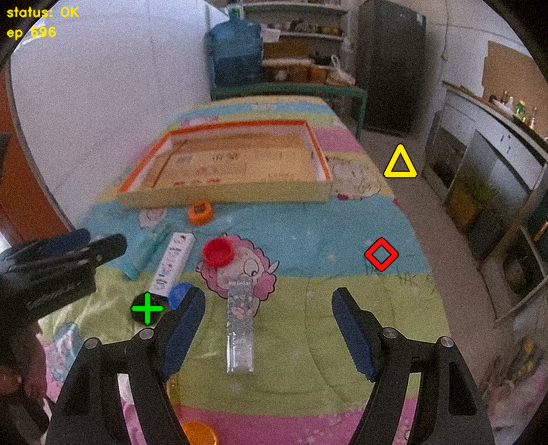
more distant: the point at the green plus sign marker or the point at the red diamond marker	point at the red diamond marker
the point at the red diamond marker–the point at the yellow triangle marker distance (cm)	161.6
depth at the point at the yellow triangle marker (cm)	138.8
